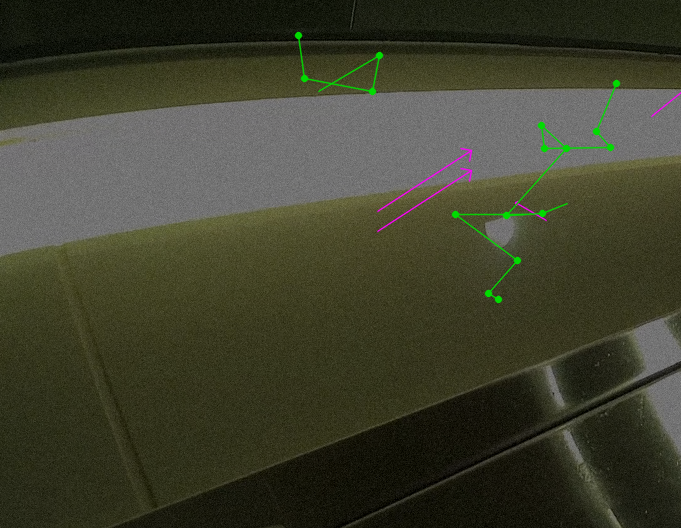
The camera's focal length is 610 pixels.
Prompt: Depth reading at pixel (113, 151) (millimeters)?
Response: 269mm.

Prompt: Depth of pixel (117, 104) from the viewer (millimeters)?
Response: 255mm.

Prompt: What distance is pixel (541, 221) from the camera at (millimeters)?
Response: 301mm.

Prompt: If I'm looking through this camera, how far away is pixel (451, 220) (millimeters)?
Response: 289mm.

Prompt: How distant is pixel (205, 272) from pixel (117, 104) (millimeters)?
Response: 75mm.

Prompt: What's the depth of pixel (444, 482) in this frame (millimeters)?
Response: 174mm.

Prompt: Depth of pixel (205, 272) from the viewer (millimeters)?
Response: 241mm.

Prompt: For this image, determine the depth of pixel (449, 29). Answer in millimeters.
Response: 304mm.

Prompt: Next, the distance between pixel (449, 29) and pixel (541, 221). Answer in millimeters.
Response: 103mm.

